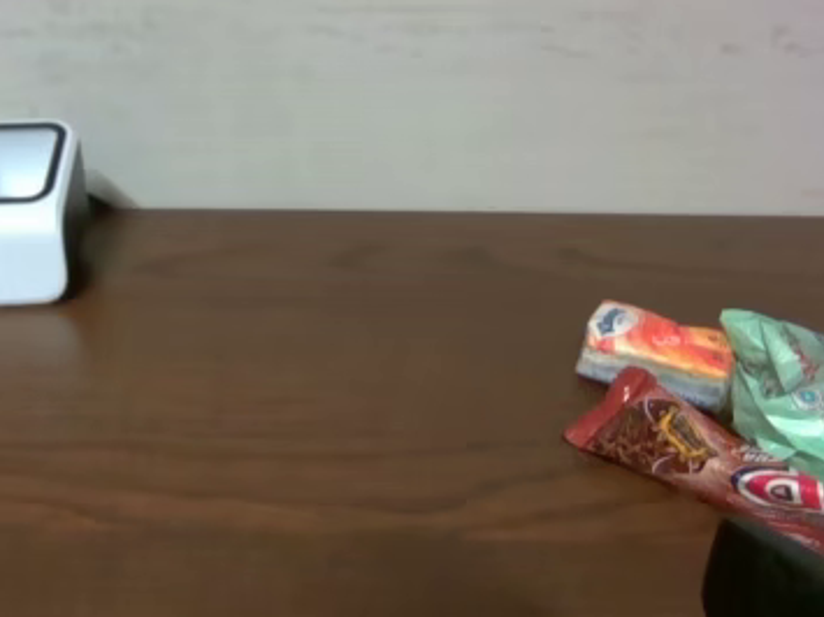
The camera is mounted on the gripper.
The TCP must translate sideways to align with the green packet at pixel <799, 404>, by 219mm to the right.
Moving straight along its axis, the tool tip reaches the level of the green packet at pixel <799, 404> after 221mm.
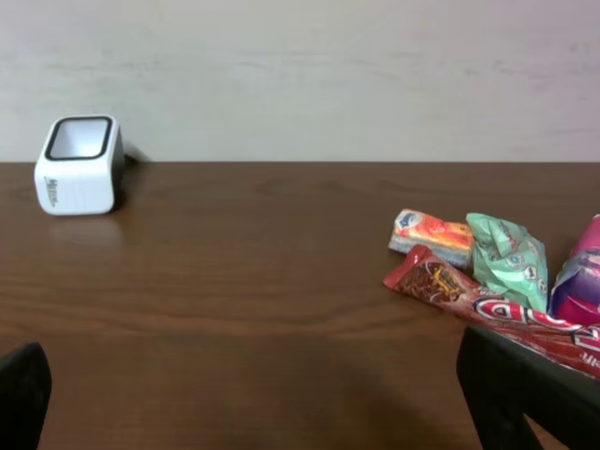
The TCP must translate sideways to align with the green packet at pixel <510, 264>, by 221mm to the right.
Moving straight along its axis, the tool tip reaches the level of the green packet at pixel <510, 264> after 221mm.
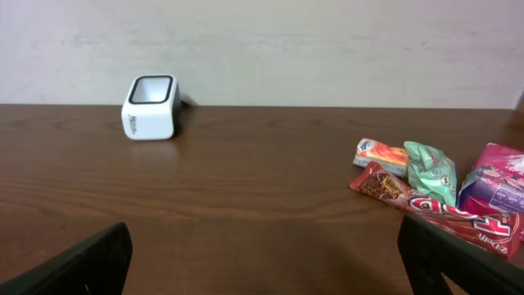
The TCP must translate sideways to align with the brown snack wrapper at pixel <492, 229>, by 231mm to the right.
Moving straight along its axis, the tool tip reaches the level of the brown snack wrapper at pixel <492, 229> after 134mm.
